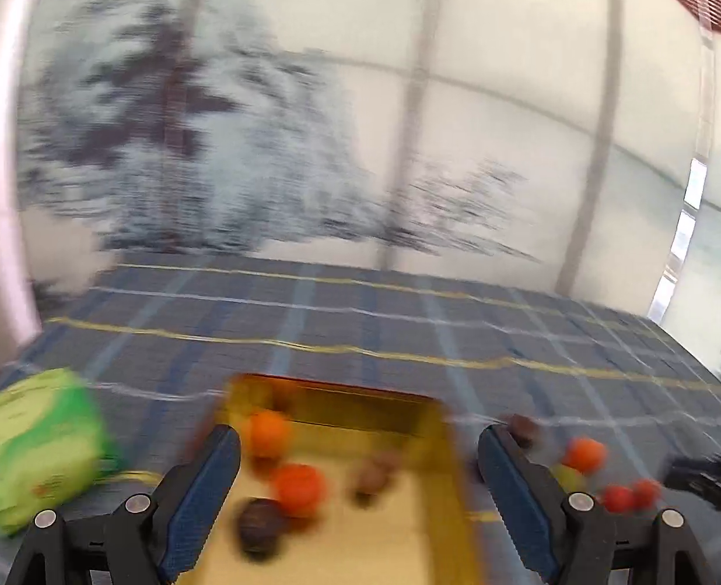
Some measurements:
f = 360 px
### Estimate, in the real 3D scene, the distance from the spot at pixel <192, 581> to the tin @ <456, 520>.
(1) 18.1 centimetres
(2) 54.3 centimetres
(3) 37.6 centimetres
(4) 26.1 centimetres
1

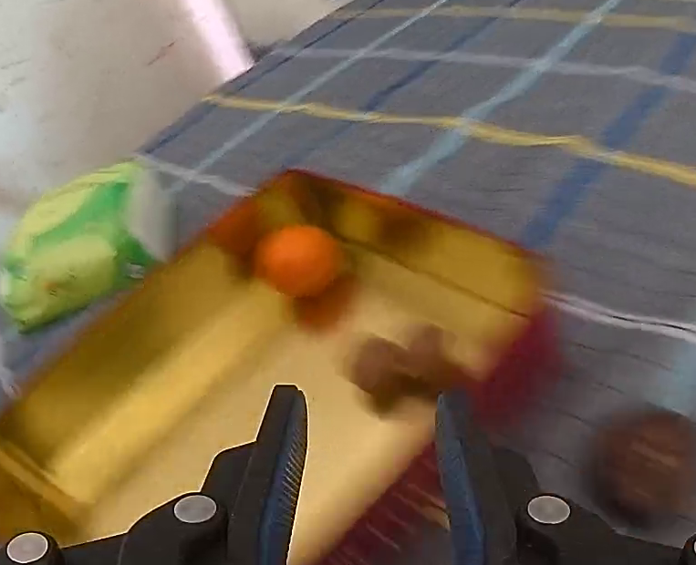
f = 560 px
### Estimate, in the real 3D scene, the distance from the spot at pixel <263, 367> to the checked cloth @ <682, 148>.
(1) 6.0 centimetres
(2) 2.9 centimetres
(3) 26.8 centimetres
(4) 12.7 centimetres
3

